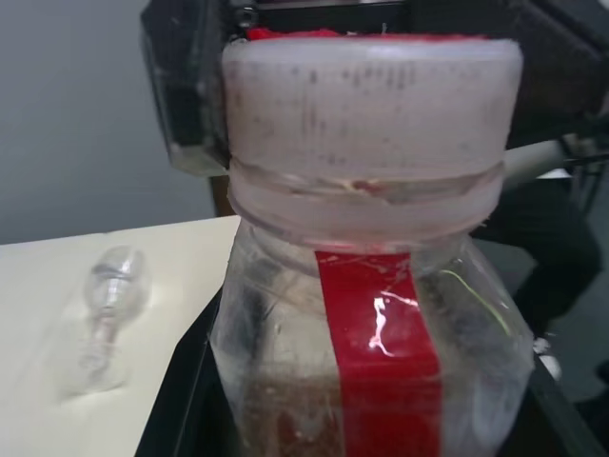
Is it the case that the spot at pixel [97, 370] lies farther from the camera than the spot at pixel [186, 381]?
Yes.
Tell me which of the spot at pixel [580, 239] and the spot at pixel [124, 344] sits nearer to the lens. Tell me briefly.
The spot at pixel [124, 344].
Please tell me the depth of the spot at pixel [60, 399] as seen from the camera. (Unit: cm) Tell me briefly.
About 33.2cm from the camera.
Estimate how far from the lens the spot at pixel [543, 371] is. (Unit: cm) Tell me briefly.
6.3cm, roughly.
